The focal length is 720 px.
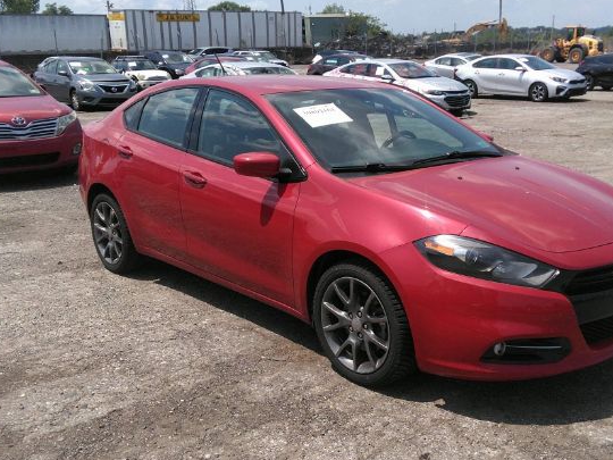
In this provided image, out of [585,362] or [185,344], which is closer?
[585,362]

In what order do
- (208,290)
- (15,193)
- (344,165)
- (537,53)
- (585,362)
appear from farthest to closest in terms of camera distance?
(537,53) > (15,193) > (208,290) > (344,165) > (585,362)

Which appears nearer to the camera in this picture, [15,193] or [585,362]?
[585,362]

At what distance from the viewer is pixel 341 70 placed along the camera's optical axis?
2163 centimetres

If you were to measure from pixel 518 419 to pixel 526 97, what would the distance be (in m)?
22.3

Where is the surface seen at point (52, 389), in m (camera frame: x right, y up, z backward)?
(-1.38, -0.87, -4.02)

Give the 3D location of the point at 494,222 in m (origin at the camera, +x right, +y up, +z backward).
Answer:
(0.93, 0.04, -3.54)

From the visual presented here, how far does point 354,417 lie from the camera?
3568 mm

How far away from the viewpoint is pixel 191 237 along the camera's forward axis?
489 centimetres

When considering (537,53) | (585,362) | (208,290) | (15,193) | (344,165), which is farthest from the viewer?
(537,53)

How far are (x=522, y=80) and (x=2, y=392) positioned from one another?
71.6 feet

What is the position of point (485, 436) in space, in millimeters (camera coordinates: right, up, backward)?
(844, -975, -3342)

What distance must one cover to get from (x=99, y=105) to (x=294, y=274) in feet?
57.1

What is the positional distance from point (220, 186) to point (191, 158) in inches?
17.1

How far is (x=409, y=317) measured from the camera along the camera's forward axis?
3537mm

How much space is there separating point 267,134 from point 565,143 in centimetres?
1001

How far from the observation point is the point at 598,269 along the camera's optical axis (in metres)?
3.41

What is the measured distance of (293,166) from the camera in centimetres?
417

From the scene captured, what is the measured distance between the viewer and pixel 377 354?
12.4 ft

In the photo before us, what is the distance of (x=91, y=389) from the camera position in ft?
13.1

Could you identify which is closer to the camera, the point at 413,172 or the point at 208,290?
the point at 413,172

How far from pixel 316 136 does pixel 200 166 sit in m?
0.89

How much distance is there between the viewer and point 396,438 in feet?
11.0
